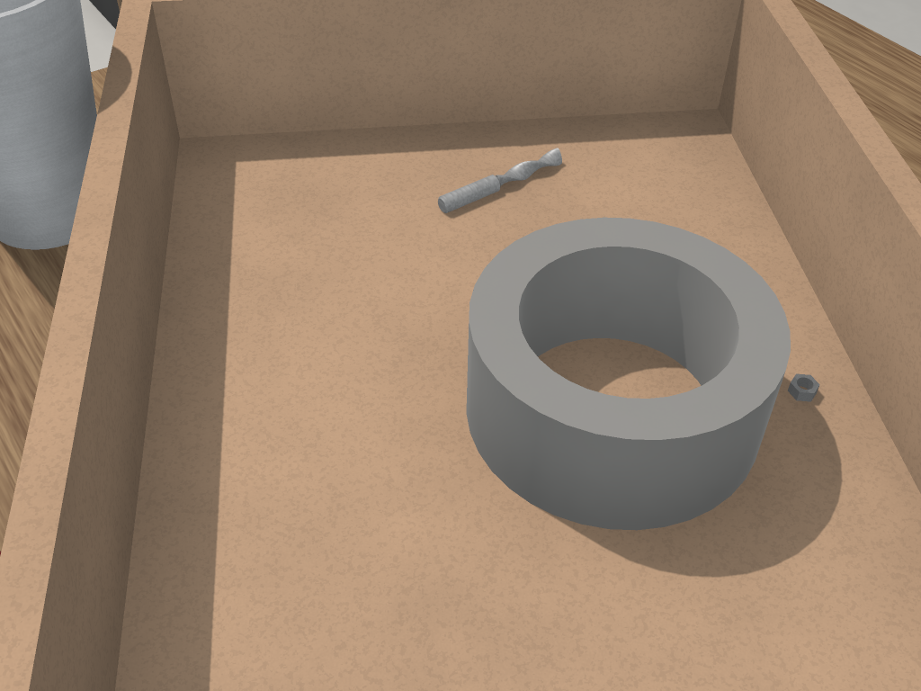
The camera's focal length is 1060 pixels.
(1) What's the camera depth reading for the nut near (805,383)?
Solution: About 408 mm.
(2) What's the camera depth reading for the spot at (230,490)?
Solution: About 370 mm.
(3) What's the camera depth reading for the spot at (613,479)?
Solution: About 342 mm.
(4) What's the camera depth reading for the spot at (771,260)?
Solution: About 462 mm.
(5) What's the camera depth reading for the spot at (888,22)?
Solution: About 2539 mm.
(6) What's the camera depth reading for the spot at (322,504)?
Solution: About 367 mm.
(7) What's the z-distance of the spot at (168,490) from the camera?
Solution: About 370 mm.
